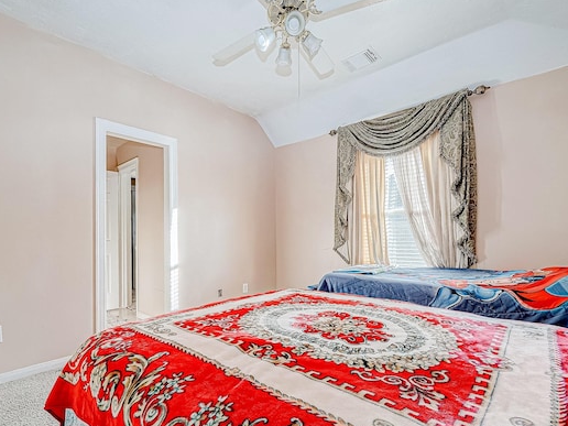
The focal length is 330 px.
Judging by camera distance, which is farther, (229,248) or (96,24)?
(229,248)

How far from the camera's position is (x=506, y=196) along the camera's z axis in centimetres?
293

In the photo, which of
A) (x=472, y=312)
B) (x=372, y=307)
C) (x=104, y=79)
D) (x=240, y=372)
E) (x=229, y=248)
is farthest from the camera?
(x=229, y=248)

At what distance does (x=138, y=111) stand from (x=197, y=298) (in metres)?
2.11

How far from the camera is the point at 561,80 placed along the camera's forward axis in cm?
270

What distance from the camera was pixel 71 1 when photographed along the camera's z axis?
7.33 feet

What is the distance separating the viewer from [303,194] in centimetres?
447

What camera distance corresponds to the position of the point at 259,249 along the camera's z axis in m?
4.53

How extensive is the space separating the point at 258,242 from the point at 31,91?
116 inches

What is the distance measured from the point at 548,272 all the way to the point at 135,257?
4445 millimetres

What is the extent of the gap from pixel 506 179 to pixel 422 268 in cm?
107

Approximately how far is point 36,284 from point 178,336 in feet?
6.67

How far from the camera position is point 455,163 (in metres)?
3.10

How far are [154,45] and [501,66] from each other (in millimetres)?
2986

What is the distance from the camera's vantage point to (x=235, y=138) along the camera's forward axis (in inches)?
168

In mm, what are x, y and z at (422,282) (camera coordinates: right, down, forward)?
(1014, 514, 2482)

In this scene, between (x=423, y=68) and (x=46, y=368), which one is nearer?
(x=46, y=368)

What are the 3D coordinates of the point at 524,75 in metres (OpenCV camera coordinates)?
(2.01, -1.15, 2.85)

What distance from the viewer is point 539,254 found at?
2768 mm

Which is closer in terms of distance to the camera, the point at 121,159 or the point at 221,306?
the point at 221,306

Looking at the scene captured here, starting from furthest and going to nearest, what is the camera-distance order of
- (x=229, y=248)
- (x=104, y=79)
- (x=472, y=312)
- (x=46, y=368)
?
(x=229, y=248), (x=104, y=79), (x=46, y=368), (x=472, y=312)

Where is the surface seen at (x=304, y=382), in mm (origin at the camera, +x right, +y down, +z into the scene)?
(48, 416, 810)

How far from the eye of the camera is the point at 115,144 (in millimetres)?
4666
